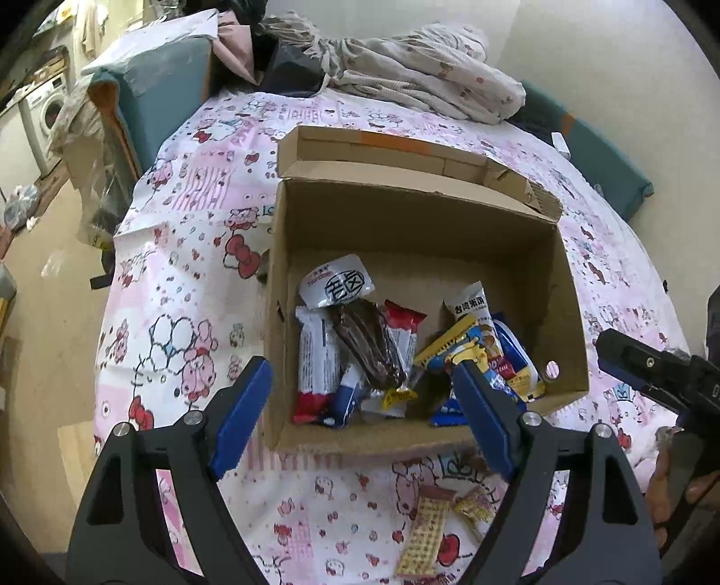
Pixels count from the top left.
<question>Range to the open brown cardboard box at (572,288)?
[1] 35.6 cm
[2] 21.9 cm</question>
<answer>2</answer>
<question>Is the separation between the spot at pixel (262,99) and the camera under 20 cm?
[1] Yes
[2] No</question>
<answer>2</answer>
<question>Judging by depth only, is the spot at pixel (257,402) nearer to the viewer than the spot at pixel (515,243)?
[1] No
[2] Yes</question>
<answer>2</answer>
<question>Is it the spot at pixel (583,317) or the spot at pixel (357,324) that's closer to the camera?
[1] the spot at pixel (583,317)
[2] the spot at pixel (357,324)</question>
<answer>2</answer>
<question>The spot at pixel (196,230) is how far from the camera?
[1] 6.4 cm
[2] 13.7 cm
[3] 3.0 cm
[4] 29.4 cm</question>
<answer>4</answer>
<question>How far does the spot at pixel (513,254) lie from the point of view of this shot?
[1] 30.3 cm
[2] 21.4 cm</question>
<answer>1</answer>
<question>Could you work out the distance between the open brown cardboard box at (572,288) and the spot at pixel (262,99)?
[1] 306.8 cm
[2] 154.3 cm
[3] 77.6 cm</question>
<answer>3</answer>
